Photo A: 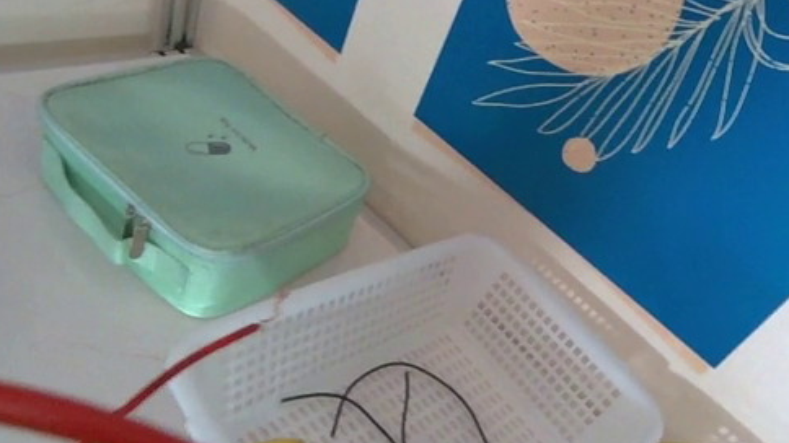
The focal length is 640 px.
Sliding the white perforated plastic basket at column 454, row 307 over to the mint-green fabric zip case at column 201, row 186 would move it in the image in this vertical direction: up.
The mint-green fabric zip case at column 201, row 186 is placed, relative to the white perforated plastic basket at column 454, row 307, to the left in this shot.
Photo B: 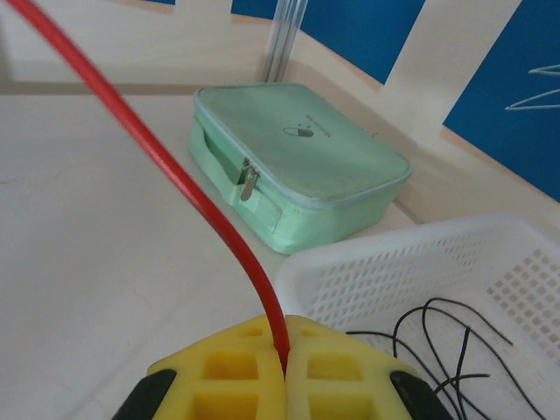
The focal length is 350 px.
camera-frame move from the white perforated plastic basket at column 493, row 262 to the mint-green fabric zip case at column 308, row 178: 22.6 cm to the left, 9.6 cm up and 4.4 cm back
